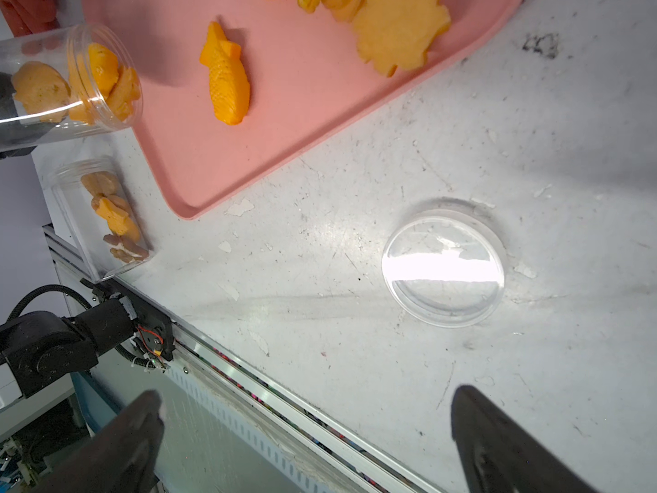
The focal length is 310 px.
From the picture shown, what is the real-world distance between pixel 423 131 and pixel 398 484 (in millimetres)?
270

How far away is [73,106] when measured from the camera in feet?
0.620

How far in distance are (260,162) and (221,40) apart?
0.257ft

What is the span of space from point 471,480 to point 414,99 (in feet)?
0.500

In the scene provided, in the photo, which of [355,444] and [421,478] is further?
[355,444]

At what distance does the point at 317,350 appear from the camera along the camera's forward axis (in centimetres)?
27.2

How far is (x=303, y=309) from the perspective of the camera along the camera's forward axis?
0.263 meters

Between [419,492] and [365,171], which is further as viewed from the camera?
[419,492]

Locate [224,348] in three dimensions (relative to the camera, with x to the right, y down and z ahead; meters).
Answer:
(-0.124, 0.112, 0.361)

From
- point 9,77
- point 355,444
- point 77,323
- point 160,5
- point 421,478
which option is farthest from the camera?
point 77,323

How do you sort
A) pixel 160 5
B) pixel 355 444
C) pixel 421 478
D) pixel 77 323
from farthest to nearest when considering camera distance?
pixel 77 323
pixel 355 444
pixel 421 478
pixel 160 5

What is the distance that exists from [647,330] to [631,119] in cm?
8.9

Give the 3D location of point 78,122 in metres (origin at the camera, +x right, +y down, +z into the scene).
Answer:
(-0.174, -0.081, 0.197)

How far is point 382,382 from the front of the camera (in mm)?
246

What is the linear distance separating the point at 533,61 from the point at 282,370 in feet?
0.950

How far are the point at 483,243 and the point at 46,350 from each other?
18.12 inches

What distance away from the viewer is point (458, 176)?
6.62 inches

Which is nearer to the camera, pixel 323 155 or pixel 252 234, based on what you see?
pixel 323 155

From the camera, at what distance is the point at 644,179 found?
13.5 cm

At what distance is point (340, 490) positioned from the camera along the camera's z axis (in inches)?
12.70

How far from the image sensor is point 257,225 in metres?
0.257

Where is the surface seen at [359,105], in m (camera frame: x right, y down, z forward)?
(0.017, -0.077, 0.176)

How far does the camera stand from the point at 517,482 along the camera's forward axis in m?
0.074
